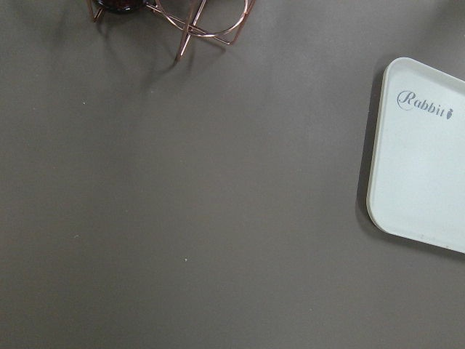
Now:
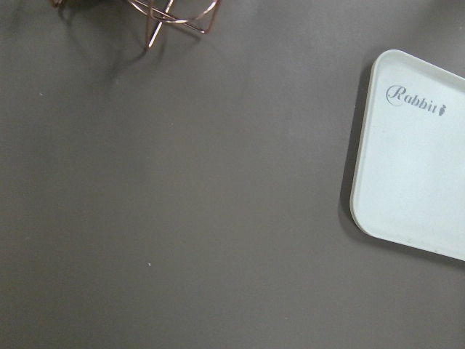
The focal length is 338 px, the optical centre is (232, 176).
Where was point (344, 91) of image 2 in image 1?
[358, 97]
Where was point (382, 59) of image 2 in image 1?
[393, 66]
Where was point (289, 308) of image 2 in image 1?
[312, 300]
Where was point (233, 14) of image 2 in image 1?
[255, 26]
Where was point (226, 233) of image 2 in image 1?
[253, 230]
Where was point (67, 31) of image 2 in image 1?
[105, 44]
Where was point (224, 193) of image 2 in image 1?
[250, 192]
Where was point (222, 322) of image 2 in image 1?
[251, 312]
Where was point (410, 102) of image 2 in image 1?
[419, 106]
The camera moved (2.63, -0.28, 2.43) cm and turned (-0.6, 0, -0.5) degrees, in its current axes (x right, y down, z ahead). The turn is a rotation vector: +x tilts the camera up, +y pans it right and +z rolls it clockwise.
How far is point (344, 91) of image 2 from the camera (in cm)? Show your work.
In image 1: (358, 97)
Lens distortion: small
Without the rotation = (358, 97) rotated by (0.6, 0, 0.5) degrees = (359, 94)
Shift in x = 359 - 344 = 15 px
Pixels from centre = 359 - 232 = 127 px
Depth = (focal length * move right - pixels from centre * move ahead) / shift = (338 * 2.63 - 127 * 2.43) / 15 = (888.94 - 308.61) / 15 = 580.33 / 15 = 38.7 cm
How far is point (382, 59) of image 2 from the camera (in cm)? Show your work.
In image 1: (393, 66)
Lens distortion: small
Without the rotation = (393, 66) rotated by (0.6, 0, 0.5) degrees = (395, 63)
Shift in x = 395 - 382 = 13 px
Pixels from centre = 395 - 232 = 163 px
Depth = (focal length * move right - pixels from centre * move ahead) / shift = (338 * 2.63 - 163 * 2.43) / 13 = (888.94 - 396.09) / 13 = 492.85 / 13 = 37.9 cm
